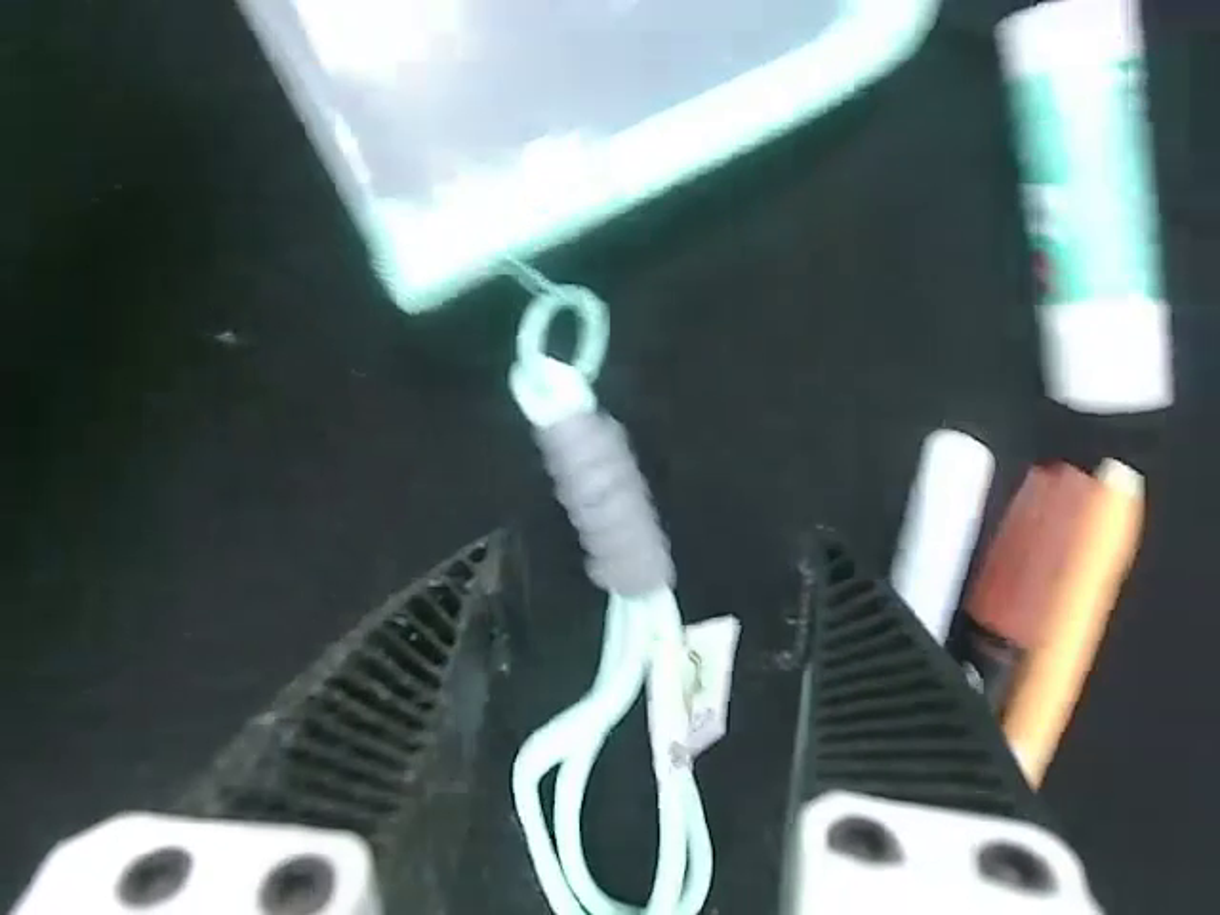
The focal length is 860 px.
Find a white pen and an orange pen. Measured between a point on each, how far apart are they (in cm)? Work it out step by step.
White pen: pixel (938, 508), depth: about 18.1 cm
Orange pen: pixel (1083, 605), depth: about 18.5 cm
Offset in the image plane: about 3.8 cm
Depth offset = 18.5 - 18.1 = 0.4 cm
Straight-line distance = sqrt(offset in the image plane^2 + depth offset^2) = sqrt(3.8^2 + 0.4^2) = 3.8 cm
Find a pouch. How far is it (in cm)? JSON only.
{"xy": [570, 98], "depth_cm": 16.1}
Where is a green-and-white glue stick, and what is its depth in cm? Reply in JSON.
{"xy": [1091, 212], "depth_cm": 16.8}
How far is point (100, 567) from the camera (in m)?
0.165
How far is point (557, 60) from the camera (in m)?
0.159
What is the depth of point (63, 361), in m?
0.157
